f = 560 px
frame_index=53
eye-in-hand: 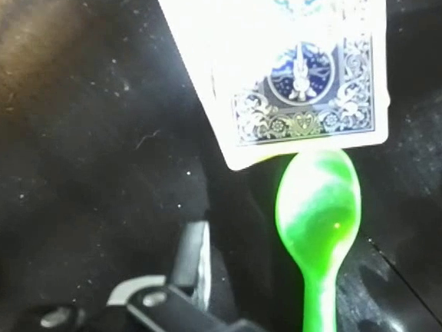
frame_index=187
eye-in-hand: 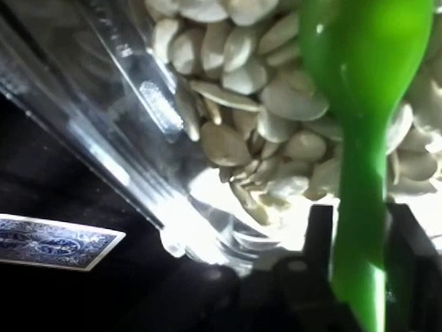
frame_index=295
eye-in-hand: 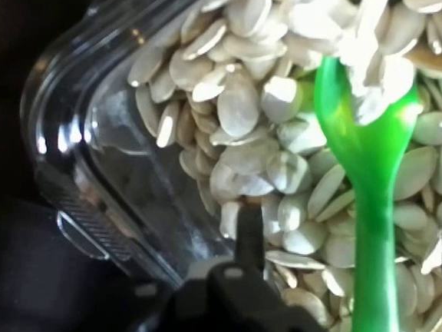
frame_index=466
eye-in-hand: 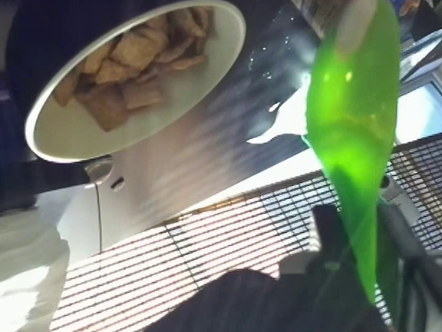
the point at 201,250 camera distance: 50.4 inches
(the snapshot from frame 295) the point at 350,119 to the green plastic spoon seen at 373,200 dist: 1.0 inches
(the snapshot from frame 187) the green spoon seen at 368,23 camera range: 5.2 inches
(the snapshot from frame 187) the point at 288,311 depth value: 4.2 inches
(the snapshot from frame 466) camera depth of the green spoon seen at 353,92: 5.9 inches
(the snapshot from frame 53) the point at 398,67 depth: 8.1 inches
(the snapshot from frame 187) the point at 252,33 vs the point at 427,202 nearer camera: the point at 252,33
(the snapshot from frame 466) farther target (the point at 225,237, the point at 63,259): the point at 225,237
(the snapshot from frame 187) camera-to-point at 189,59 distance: 5.9 inches
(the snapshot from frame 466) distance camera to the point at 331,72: 6.1 inches
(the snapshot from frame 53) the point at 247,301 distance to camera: 9.3 inches
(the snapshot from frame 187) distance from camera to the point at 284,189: 7.4 inches
